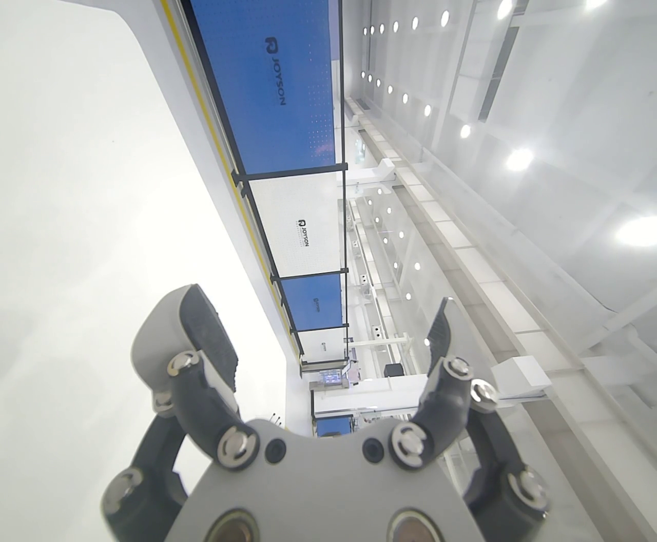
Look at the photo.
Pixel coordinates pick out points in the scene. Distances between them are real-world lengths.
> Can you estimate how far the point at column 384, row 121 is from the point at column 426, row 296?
About 4.73 m.
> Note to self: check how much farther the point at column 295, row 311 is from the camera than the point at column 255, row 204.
The point at column 295, row 311 sits 0.76 m further back.
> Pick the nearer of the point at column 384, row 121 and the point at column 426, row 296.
The point at column 426, row 296 is nearer the lens.
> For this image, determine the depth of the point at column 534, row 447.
It's about 2.80 m away.
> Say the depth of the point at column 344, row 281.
Close to 2.34 m.
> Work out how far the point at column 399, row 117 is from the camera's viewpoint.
About 5.52 m from the camera.
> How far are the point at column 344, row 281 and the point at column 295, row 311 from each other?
That's roughly 0.64 m.
